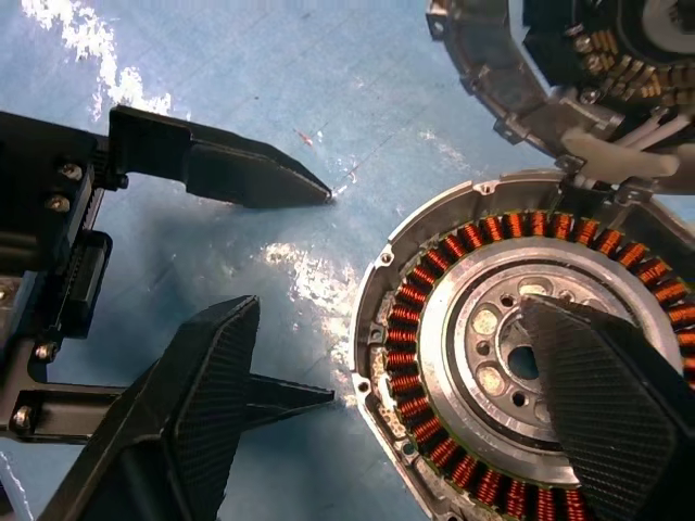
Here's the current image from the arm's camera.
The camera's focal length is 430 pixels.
The spot at (342, 83) vs the spot at (588, 322): is the first one nearer the camera? Return JSON. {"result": false}
The spot at (394, 403) vs the spot at (240, 360), which is nearer the lens? Return JSON. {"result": "spot at (240, 360)"}
Guess how far the spot at (628, 150) is from the lens. Give it in cm. Return JSON. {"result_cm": 9.9}
How far away does the spot at (420, 408) sit from the point where this was shot (cm)? Return JSON. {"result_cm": 11.3}
How far does the spot at (649, 410) lie from the point of view of this shot (cm)? Return JSON. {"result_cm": 6.2}
